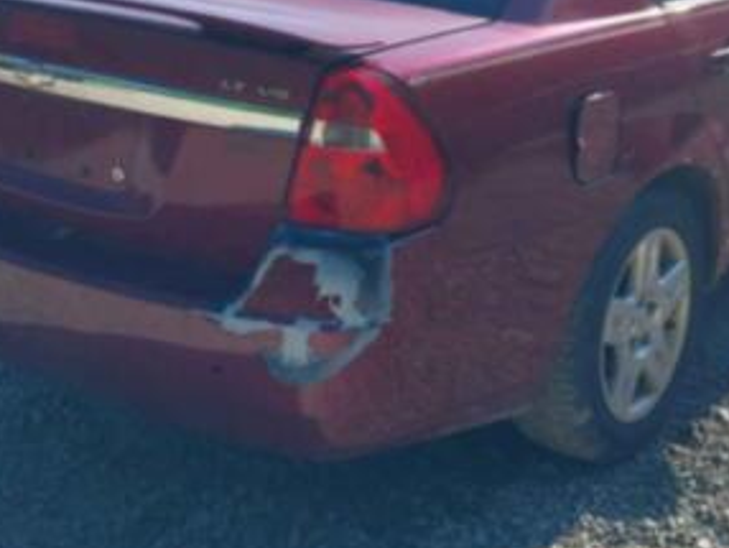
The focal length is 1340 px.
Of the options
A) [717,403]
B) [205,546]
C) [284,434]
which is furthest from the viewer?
[717,403]

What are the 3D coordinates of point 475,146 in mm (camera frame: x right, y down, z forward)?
(237, -273, 2846)

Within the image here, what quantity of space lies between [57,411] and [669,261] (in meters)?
1.79

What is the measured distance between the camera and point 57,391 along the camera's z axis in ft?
13.1

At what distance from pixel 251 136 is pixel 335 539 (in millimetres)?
1089

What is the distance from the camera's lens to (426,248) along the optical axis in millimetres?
2778

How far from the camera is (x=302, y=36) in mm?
2750

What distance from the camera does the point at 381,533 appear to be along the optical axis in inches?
130

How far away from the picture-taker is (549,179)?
120 inches

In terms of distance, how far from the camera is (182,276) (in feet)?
9.38

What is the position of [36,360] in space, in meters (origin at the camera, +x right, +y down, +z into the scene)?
(-0.76, 0.20, 3.11)

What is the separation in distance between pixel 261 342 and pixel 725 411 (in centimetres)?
176

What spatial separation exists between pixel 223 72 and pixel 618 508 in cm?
152

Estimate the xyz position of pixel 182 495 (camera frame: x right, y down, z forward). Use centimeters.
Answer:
(-47, 57, 347)

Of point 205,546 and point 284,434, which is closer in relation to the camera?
point 284,434

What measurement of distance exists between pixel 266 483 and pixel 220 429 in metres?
0.73

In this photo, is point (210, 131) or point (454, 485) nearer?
point (210, 131)

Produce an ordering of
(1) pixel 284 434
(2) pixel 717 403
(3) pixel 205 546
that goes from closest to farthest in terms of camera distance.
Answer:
(1) pixel 284 434 < (3) pixel 205 546 < (2) pixel 717 403

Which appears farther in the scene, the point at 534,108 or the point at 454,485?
the point at 454,485

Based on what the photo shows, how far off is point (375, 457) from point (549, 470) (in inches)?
18.3

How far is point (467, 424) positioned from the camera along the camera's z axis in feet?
10.1

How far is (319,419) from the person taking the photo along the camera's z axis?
2726mm

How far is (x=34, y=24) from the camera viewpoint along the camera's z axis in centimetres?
305
